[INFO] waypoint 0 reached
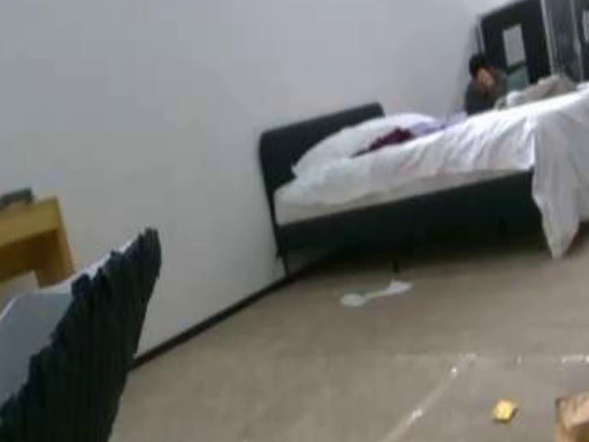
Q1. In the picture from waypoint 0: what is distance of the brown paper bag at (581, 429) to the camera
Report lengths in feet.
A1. 3.7

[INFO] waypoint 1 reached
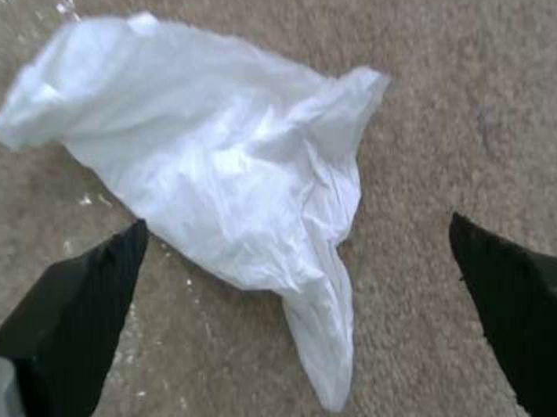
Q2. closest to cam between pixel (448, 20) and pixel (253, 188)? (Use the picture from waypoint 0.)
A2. pixel (253, 188)

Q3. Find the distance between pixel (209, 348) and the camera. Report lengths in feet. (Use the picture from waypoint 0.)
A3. 10.2

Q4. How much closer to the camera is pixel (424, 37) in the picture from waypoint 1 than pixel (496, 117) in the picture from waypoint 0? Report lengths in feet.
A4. 8.5

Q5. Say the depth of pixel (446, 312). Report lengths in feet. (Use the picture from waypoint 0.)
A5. 7.7

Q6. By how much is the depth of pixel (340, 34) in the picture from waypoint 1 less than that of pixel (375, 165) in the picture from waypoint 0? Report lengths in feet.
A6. 10.3

